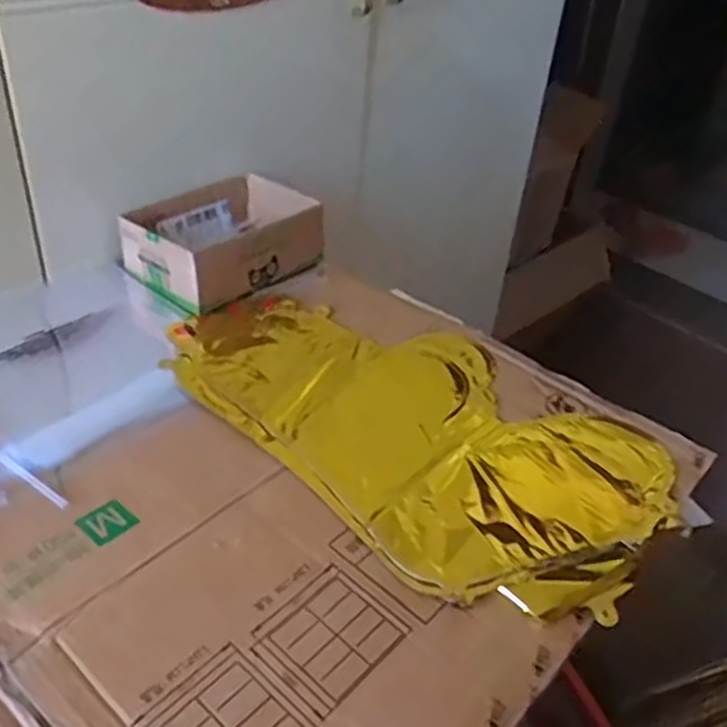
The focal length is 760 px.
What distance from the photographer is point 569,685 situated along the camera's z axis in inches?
30.09

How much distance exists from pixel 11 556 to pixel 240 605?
0.533 feet

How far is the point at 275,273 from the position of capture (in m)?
0.831

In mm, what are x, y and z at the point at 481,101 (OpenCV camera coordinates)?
(222, -492, 1425)

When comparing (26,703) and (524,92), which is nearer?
(26,703)

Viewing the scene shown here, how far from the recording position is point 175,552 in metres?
0.525

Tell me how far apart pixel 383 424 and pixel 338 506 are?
109mm

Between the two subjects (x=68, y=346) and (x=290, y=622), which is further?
(x=68, y=346)

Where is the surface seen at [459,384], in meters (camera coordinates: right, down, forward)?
(0.092, 0.020, 0.722)

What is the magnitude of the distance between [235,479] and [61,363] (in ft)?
1.125

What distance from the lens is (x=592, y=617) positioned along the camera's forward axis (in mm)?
522

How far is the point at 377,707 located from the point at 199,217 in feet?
1.956

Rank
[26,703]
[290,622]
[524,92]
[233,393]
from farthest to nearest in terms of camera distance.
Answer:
[524,92], [233,393], [290,622], [26,703]

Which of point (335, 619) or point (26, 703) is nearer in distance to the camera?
point (26, 703)

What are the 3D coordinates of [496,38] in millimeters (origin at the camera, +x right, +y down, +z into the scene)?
(228, -558, 1306)

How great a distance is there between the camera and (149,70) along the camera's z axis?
1.191 m

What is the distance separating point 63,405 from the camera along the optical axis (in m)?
0.837

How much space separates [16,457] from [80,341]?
0.855 ft

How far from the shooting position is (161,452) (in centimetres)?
60.8

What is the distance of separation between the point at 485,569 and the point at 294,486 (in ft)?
0.511

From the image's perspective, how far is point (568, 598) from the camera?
0.528 metres

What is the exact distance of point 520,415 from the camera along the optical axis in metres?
0.687

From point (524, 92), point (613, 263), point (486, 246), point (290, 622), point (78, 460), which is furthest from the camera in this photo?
point (613, 263)
